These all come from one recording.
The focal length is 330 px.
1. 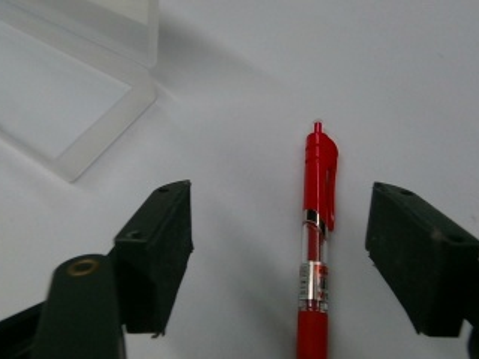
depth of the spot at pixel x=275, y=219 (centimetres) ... 15.3
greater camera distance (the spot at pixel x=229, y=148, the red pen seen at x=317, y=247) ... spot at pixel x=229, y=148
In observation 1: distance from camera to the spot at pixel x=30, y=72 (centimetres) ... 20.7
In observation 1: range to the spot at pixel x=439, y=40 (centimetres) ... 20.5
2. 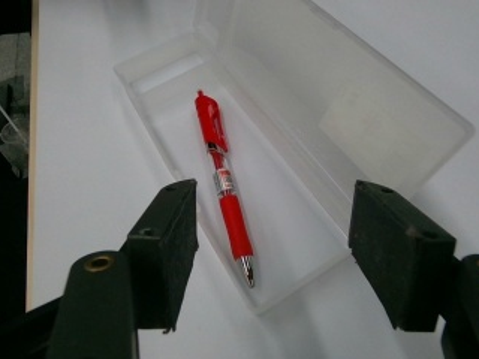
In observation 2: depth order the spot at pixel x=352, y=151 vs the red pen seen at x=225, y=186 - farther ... red pen seen at x=225, y=186
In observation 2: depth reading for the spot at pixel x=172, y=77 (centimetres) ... 26.8
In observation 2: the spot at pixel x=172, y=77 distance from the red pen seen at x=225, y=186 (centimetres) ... 12.1
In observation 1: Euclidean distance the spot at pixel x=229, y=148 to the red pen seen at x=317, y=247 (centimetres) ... 6.9
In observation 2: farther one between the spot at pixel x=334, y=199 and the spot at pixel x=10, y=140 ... spot at pixel x=10, y=140
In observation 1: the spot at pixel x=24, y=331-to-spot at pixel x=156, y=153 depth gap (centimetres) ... 11.3
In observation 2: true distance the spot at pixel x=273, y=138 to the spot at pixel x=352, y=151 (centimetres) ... 7.1
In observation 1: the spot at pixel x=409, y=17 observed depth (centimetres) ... 21.8
